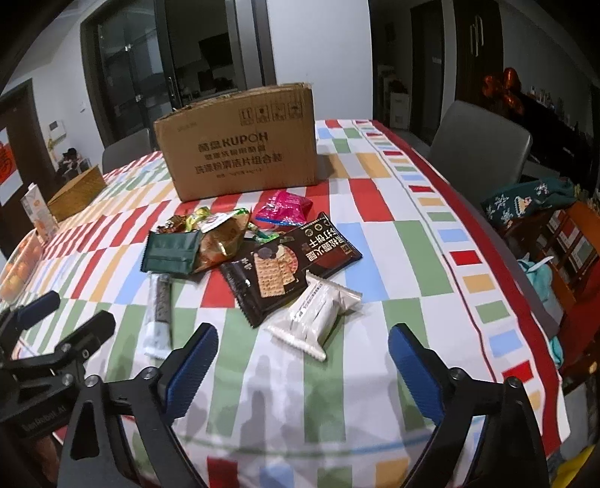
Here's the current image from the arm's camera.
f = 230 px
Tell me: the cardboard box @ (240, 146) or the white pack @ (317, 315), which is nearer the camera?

The white pack, it seems.

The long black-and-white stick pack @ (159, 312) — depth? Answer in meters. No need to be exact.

About 0.19 m.

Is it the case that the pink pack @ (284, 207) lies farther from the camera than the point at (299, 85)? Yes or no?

no

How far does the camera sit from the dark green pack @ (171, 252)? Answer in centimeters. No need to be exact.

The depth is 23 cm.

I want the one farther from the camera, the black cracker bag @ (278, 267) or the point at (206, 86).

The point at (206, 86) is further away.

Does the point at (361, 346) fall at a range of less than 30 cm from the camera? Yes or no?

yes

